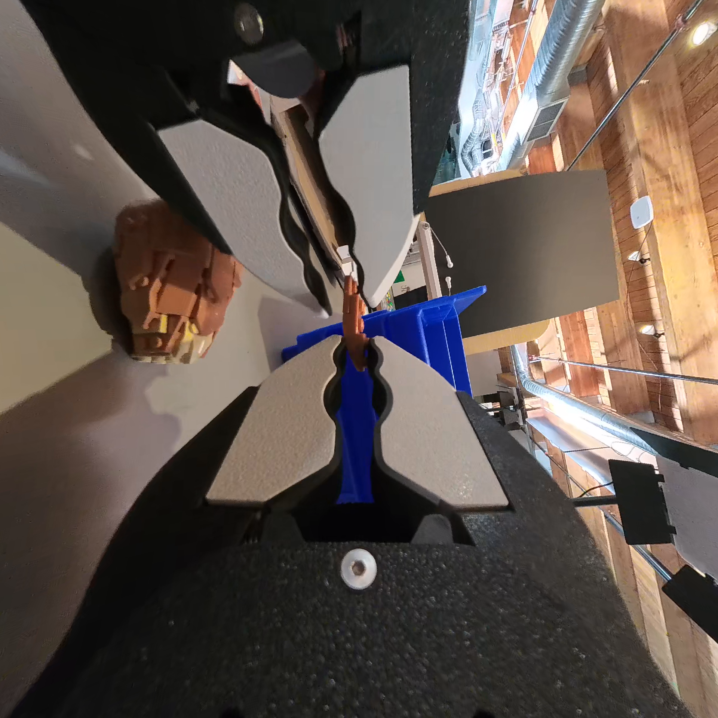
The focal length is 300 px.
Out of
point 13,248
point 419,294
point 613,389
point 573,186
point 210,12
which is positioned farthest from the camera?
point 613,389

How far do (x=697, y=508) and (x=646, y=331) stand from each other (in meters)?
3.930

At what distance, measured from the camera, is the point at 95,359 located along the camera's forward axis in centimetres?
12.5

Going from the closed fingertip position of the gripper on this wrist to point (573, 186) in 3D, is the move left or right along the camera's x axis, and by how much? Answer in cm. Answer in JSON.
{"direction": "right", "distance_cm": 44.3}

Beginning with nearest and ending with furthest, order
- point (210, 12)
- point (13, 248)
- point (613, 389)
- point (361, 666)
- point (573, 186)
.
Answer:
point (361, 666) → point (210, 12) → point (13, 248) → point (573, 186) → point (613, 389)

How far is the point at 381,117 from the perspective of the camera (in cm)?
8.1

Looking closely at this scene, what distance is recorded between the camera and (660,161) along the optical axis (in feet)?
8.967

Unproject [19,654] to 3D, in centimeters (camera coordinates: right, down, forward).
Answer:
(-10.1, 8.8, 9.0)

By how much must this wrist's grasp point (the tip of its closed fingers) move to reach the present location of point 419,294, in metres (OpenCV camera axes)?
(0.562, -0.592, 2.676)

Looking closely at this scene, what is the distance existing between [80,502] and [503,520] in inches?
5.63

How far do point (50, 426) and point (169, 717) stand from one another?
11.4 cm

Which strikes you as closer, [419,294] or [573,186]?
[573,186]

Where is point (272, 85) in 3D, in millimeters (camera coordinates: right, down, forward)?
(-28, -89, 98)

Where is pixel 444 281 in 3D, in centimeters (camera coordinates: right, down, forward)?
(17.1, -15.5, 60.3)

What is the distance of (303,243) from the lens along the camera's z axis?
0.397 ft

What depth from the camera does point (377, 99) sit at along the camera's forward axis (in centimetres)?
7.8

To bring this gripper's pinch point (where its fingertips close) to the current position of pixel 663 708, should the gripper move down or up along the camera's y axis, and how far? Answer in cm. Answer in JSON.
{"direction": "down", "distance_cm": 5.5}

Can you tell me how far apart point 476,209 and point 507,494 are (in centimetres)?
65.1

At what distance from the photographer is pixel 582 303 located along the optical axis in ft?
2.118

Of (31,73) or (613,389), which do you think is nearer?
(31,73)

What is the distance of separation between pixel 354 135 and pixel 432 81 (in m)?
0.023

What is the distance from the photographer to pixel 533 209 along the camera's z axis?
0.607 meters

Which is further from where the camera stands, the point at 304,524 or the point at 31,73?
the point at 31,73

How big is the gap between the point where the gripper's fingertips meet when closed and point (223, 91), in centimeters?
9.7

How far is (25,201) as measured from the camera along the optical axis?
11.2 cm

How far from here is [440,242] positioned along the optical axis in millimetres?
591

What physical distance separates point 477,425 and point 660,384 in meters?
5.029
